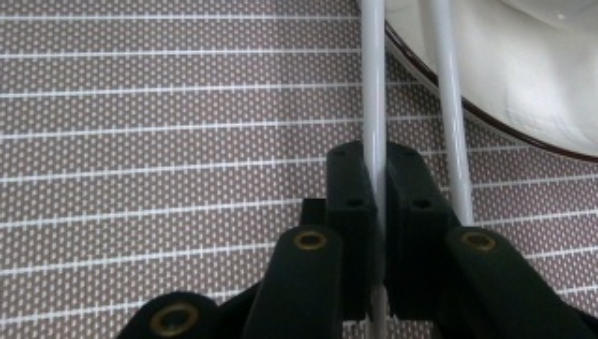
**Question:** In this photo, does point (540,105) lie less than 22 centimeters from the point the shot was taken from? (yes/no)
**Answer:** Yes

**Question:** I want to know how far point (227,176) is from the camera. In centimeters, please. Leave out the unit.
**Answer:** 12.8

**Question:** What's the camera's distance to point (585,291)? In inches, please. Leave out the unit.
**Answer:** 5.2

